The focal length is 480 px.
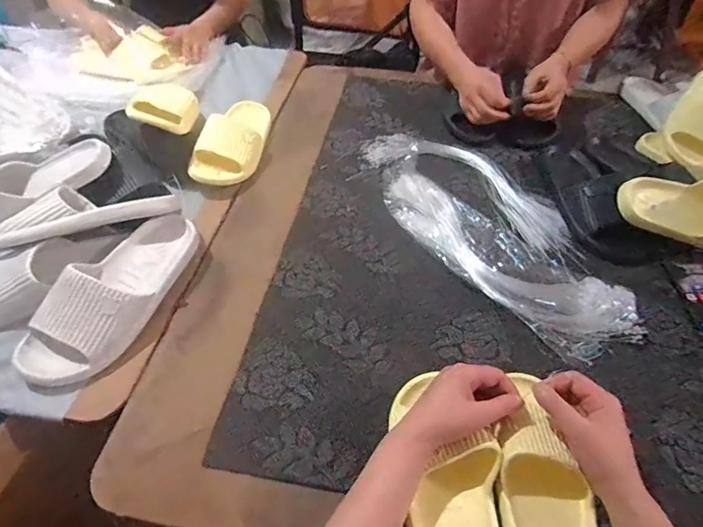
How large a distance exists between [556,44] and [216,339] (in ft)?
3.111

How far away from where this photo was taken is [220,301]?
69.4 centimetres

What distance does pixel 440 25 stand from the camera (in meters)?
0.980

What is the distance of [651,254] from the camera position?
2.303 ft

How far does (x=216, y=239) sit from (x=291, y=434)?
1.150ft

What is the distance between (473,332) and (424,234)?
0.179 metres

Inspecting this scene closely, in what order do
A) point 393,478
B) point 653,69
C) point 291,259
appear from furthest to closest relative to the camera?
point 653,69 > point 291,259 > point 393,478

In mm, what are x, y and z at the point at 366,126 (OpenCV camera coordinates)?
(30, -274, 948)

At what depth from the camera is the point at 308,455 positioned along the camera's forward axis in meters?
0.538

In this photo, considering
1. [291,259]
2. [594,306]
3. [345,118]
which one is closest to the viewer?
[594,306]

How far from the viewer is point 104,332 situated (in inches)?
23.83

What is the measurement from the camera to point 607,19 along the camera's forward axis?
98.2 centimetres

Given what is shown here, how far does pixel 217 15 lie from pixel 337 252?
93.1 centimetres

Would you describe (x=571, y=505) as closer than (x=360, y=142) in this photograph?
Yes

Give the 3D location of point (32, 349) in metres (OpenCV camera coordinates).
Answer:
(-0.403, 0.108, 0.605)

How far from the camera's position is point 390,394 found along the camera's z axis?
1.937 ft

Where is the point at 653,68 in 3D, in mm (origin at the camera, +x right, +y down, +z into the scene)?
(1493, -965, 2326)

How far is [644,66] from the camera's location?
2281mm

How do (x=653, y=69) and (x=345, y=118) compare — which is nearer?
(x=345, y=118)

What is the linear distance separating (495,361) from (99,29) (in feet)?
3.647

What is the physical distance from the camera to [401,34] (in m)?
1.513

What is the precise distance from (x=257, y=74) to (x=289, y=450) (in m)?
0.863

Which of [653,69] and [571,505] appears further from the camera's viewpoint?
[653,69]
